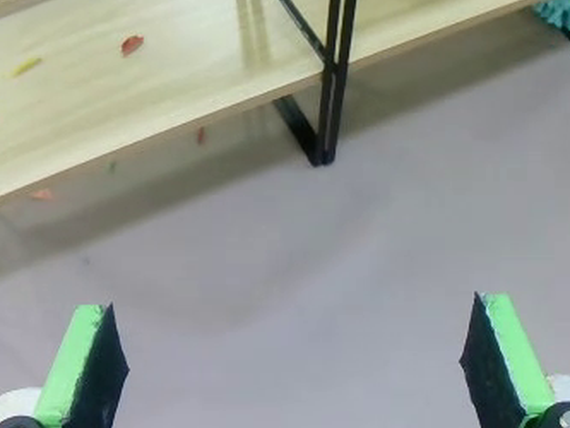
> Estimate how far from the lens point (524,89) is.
Around 71.9 cm.
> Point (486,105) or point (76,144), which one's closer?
Point (76,144).
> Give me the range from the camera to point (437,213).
Around 64.6 cm.
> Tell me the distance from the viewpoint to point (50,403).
Around 10.4 cm.
